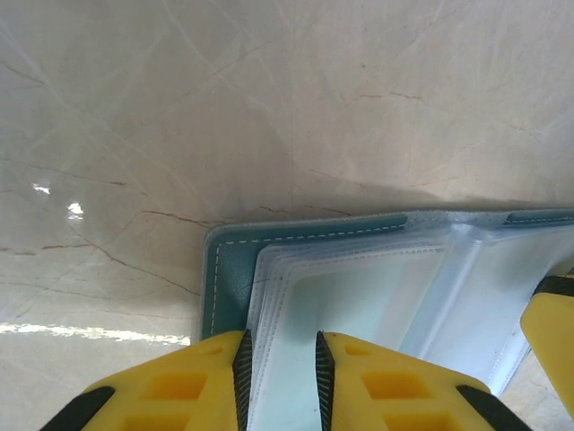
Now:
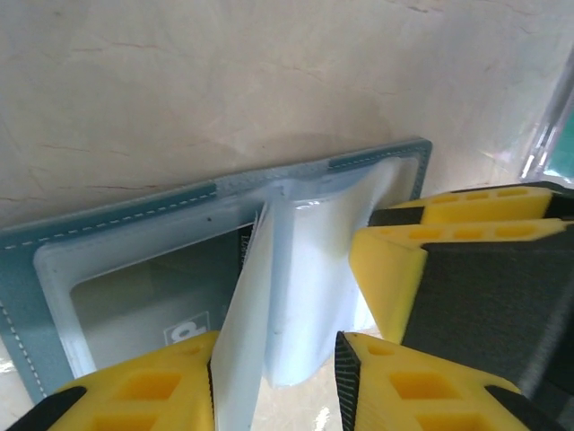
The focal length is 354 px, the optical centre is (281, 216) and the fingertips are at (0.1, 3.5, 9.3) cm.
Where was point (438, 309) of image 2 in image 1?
out of view
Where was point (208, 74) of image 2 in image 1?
[449, 125]
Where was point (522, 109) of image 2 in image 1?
out of view
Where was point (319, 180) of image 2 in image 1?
[494, 230]
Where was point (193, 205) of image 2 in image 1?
[383, 232]
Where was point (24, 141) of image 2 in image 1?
[298, 163]
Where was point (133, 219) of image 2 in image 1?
[336, 236]
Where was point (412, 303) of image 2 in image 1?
out of view
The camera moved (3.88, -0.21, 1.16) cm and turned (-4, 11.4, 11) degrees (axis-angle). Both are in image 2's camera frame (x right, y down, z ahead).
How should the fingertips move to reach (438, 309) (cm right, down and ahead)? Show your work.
Match in image 1: out of view, so can't triangulate
Estimated depth ≈ 9.6 cm
Right of the camera = (x - centre x) × depth / focal length = (438 - 281) × 9.6 / 354 = 4.3 cm
Down from the camera = (y - centre y) × depth / focal length = (309 - 216) × 9.6 / 354 = 2.5 cm
Offset = (right, down, depth) - fingertips = (4.3, 2.5, 9.6) - (0.1, 3.5, 9.3) = (4.2, -1.0, 0.3) cm
If I closed now, would that point be between the fingertips? maybe
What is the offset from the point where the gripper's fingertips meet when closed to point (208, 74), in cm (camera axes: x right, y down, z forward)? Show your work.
Match in image 1: (449, 125)
Lens distortion: small
Corrected for the turn = (449, 125) rotated by (4, -11.4, -11) degrees = (351, 82)
Shift in x = 351 - 208 = 143 px
Pixels from centre = 351 - 281 = 70 px
Depth = (focal length × move right - pixels from centre × move ahead) / shift = (354 × 3.88 - 70 × 1.16) / 143 = (1373.52 - 81.2) / 143 = 1292.32 / 143 = 9.0 cm
Right of the camera = (x - centre x) × depth / focal length = (208 - 281) × 9.0 / 354 = -1.9 cm
Down from the camera = (y - centre y) × depth / focal length = (74 - 216) × 9.0 / 354 = -3.6 cm
Offset = (right, down, depth) - fingertips = (-1.9, -3.6, 9.0) - (0.1, 3.5, 9.3) = (-2.0, -7.1, -0.3) cm
If I closed now, would that point be between the fingertips? no
